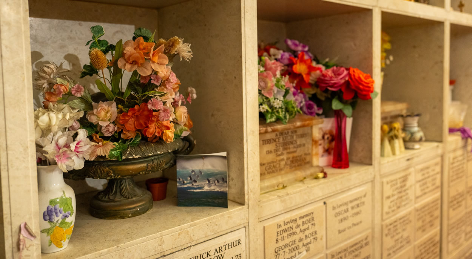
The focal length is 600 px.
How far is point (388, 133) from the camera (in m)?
2.119
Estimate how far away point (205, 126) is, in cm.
161.4
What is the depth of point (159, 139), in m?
1.451
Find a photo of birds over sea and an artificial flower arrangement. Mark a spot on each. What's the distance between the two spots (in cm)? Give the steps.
Photo of birds over sea: at (202, 180), depth: about 150.2 cm
Artificial flower arrangement: at (117, 106), depth: about 139.6 cm
Gap across the image: about 26.4 cm
Depth gap = 150.2 - 139.6 = 10.6 cm
Straight-line distance = sqrt(gap across the image^2 + depth gap^2) = sqrt(26.4^2 + 10.6^2) = 28.4 cm
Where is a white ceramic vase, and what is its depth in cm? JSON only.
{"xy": [55, 209], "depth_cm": 125.4}
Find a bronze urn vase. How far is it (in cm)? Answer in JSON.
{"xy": [124, 174], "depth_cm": 139.3}
